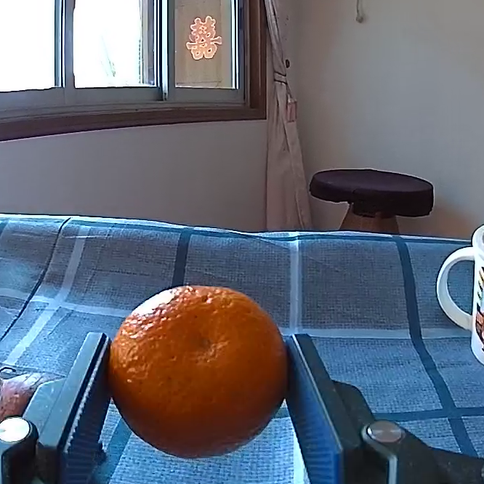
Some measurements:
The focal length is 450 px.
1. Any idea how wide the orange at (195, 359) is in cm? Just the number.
4.3
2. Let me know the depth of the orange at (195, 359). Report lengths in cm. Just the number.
9.9
